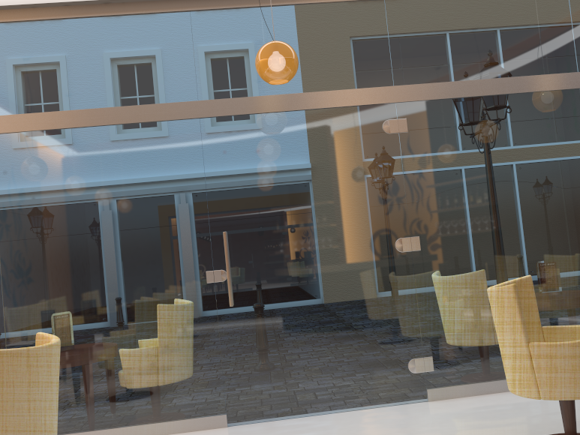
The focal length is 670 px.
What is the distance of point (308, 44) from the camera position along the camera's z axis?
5.57 m

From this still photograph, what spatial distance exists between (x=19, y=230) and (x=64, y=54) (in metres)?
1.46

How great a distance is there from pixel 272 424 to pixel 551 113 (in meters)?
3.49

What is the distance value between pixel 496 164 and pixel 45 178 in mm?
3705

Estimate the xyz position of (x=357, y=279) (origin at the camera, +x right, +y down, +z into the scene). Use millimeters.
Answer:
(558, 510, 5464)

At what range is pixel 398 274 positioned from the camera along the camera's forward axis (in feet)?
18.0

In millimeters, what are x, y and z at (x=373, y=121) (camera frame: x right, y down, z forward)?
(700, -803, 5551)

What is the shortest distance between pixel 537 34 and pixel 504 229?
68.1 inches

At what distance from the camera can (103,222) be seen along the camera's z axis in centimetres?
540

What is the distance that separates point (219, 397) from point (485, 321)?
2.27 meters

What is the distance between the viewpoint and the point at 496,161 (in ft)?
18.3

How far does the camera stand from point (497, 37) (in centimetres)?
565

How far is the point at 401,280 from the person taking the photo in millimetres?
5480

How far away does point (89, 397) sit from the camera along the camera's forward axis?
5309mm

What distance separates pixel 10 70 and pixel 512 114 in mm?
4147

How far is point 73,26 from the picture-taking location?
18.0ft

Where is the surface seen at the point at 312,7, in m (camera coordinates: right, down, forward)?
(0.19, -1.77, 5.59)

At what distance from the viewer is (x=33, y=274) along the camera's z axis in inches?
210
